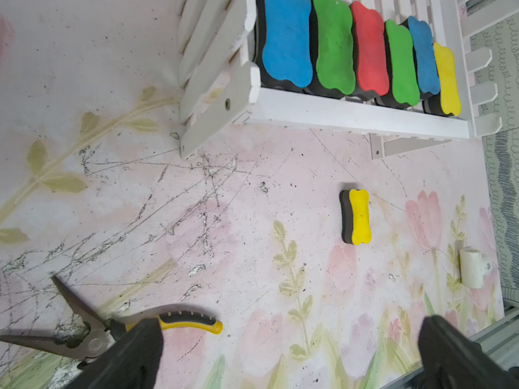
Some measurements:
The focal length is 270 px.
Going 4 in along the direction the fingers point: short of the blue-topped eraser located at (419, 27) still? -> Yep
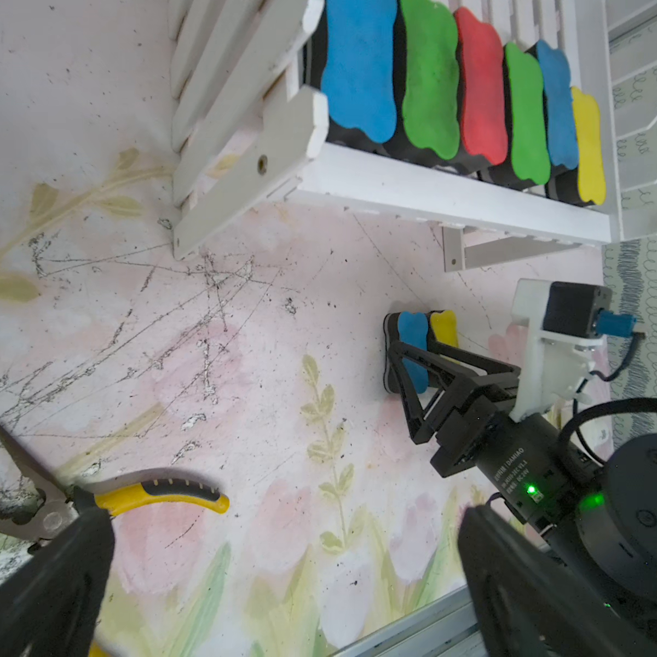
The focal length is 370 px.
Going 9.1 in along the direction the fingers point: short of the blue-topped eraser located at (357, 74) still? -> Nope
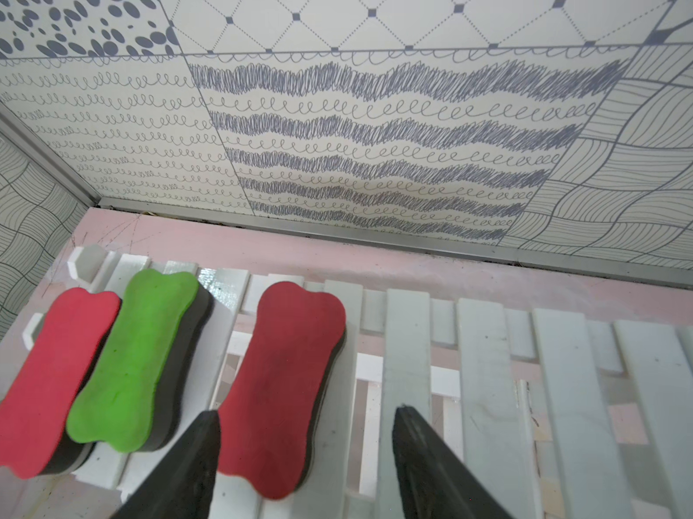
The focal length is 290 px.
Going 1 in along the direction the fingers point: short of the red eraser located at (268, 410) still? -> Nope
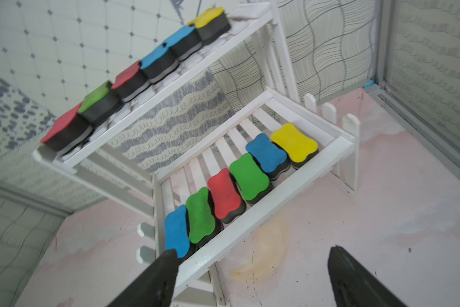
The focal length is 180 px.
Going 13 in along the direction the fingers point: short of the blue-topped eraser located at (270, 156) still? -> Nope
